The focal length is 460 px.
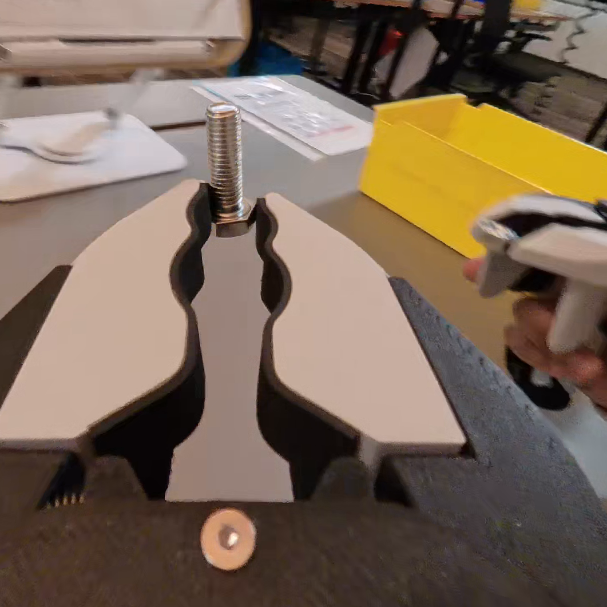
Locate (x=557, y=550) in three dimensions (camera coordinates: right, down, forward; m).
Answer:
(0.028, 0.027, 0.063)

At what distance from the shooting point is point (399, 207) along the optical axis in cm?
53.6

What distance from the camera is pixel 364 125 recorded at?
74.9 cm

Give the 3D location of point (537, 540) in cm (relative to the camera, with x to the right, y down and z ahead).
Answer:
(2.6, 2.6, 6.3)

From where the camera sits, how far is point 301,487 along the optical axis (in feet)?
0.874

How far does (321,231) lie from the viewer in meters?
0.107

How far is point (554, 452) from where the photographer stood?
0.237ft

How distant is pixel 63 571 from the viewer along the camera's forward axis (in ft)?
0.163

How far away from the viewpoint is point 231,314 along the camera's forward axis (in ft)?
1.166

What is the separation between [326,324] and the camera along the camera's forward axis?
85 mm

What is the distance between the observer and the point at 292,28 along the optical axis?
14.972 feet
